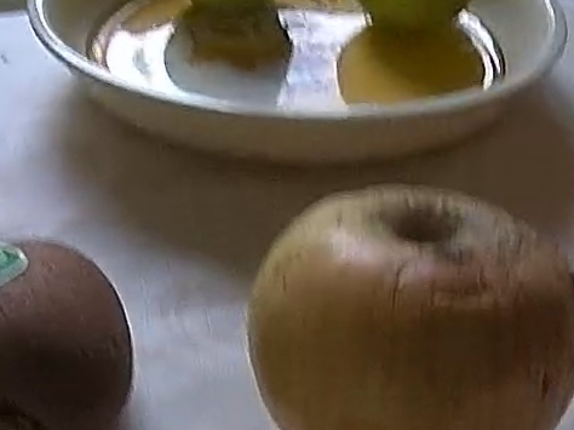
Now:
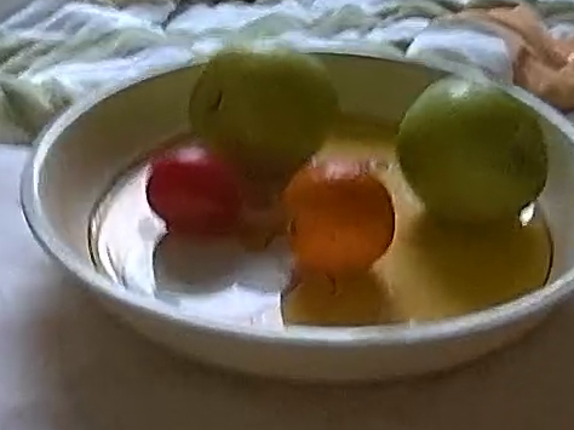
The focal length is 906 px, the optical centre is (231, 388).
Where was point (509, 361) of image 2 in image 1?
[488, 139]
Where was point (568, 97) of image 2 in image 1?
out of view
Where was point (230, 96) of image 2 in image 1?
out of view
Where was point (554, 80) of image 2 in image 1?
out of view
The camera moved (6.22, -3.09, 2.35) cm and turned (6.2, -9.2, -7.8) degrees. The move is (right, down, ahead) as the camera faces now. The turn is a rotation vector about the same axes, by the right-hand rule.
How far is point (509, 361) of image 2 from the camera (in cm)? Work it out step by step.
In image 1: (488, 139)
Lens distortion: too large to triangulate
Estimated depth ≈ 26.4 cm
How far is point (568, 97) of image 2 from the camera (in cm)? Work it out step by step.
In image 1: out of view, so can't triangulate
Estimated depth ≈ 79.7 cm
